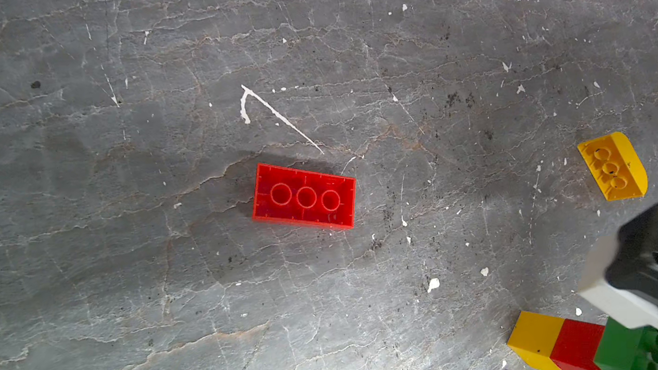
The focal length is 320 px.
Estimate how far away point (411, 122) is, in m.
0.26
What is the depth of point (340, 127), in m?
0.23
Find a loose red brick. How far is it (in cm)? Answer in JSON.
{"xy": [305, 196], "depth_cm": 20.2}
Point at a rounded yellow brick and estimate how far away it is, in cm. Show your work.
Location: (612, 167)
Opposite edges: (600, 137), (632, 198)
Apparent span = √((632 - 600)² + (198 - 137)²) = 69 px
Physical span ≈ 6.5 cm
Distance from the camera = focal length × physical span / apparent span = 320 × 6.5 / 69 = 30.1 cm
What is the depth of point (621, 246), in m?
0.13
